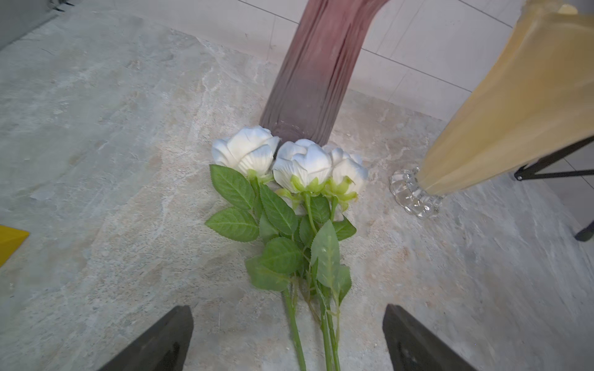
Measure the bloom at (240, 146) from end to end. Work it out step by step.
True span ≈ 5.6 cm
Edges: (223, 139), (272, 159)
Span in pixels = √((272 − 223)² + (159 − 139)²) = 53 px
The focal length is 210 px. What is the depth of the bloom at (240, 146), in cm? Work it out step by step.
Distance = focal length × true span ÷ span in pixels = 210 × 5.6 ÷ 53 = 22.2 cm
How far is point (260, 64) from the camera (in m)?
0.423
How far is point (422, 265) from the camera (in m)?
0.273
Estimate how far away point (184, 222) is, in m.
0.214
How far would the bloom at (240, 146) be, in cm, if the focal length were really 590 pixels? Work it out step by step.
Distance = focal length × true span ÷ span in pixels = 590 × 5.6 ÷ 53 = 62.3 cm
